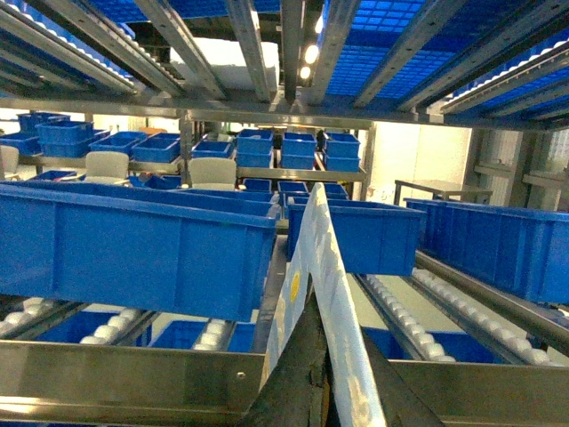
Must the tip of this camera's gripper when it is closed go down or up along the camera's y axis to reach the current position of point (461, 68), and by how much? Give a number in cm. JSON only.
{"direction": "up", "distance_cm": 36.3}

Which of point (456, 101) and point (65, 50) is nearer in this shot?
point (65, 50)

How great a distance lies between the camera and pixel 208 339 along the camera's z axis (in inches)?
20.48

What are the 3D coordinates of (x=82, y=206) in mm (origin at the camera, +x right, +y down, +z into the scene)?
(-304, -18, 515)

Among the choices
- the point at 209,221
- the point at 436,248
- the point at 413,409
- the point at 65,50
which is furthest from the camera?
the point at 436,248

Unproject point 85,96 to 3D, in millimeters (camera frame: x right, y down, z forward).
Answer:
(-657, -394, 1131)

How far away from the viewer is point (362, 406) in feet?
0.21

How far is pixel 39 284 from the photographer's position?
1.726ft

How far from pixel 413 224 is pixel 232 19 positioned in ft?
1.77

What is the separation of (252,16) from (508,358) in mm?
737

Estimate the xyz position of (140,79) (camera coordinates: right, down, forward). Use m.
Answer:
(-0.471, -0.440, 1.111)

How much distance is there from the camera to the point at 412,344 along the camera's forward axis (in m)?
0.61

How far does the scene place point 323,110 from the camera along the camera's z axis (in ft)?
3.77

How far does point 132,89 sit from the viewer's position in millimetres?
1103

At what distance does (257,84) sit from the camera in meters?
1.04

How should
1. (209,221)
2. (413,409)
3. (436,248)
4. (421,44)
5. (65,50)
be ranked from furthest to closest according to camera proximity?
(436,248) > (65,50) > (421,44) > (209,221) > (413,409)

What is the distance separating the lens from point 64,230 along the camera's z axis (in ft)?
1.71

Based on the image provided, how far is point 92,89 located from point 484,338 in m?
1.26

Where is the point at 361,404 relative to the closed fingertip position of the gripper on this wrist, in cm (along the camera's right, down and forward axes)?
(0.4, 1.1, -3.7)

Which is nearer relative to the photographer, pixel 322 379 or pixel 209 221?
pixel 322 379

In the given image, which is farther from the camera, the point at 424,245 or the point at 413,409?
the point at 424,245

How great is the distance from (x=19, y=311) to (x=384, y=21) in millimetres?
803

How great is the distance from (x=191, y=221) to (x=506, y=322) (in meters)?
0.61

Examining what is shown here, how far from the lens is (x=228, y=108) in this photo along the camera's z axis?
1223mm

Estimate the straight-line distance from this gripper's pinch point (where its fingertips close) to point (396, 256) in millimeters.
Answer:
673

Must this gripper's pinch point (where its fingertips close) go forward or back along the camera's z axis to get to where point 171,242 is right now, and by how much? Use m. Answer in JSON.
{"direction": "forward", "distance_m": 0.444}

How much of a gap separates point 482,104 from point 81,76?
123.9 cm
